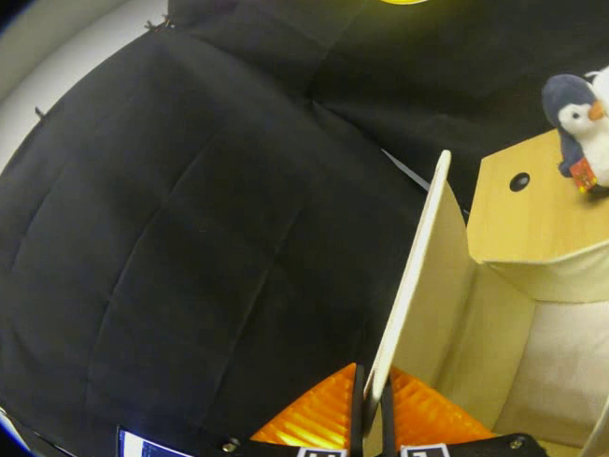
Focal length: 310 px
Let me know the depth of the spot at [157, 244]. (in mm) Answer in JSON. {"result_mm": 741}
Tell me how far it is between the spot at [214, 336] and the spot at [289, 128]. (in mm) Answer in JSON. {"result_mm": 717}
I want the one farther from the camera, the spot at [214, 336] or the spot at [558, 341]. Answer in JSON. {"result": "spot at [214, 336]"}
Give me the range from the camera to the spot at [246, 249]. (in mm) Answer in JSON. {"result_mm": 818}
How far does the spot at [483, 185] lie from the point of view of this shot? (in mm) Answer in JSON. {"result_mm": 673}
Tell me how far into the scene the spot at [289, 128] sits, measured from the camera. (in mm) Answer in JSON. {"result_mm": 907}
Report the depth value at the spot at [400, 143]. (in mm) Answer in JSON. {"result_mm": 935}
